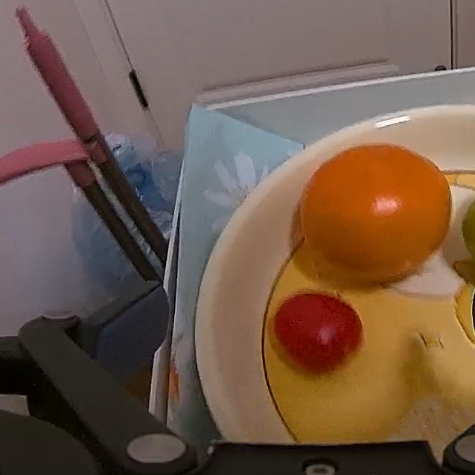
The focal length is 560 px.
> At a 2 cm opening, is the small red fruit at <317, 333> too wide for the gripper fingers?
Yes
> Which direction must the small red fruit at <317, 333> be moved, horizontally, to be centred in the photograph?
Left
